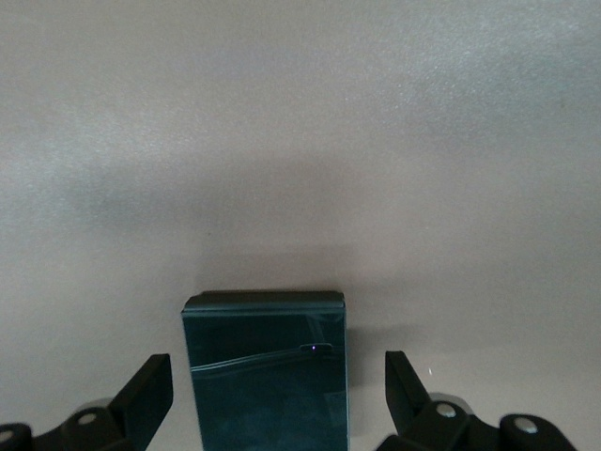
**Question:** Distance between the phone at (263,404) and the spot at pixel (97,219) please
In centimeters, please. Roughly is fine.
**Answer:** I get 11 centimeters.

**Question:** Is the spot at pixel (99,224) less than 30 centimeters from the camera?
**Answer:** yes

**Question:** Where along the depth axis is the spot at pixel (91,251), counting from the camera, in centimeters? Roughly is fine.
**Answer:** 17 centimeters, roughly.

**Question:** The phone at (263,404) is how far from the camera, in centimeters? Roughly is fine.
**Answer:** That's 16 centimeters.

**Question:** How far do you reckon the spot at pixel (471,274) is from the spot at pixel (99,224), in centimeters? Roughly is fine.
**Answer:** Around 17 centimeters.

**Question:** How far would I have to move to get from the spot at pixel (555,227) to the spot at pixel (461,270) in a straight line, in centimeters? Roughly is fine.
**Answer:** Around 4 centimeters.

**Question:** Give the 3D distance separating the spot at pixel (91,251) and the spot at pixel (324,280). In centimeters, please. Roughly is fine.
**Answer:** Approximately 11 centimeters.

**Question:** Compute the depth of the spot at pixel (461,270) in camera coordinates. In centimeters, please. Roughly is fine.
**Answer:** 16 centimeters from the camera.

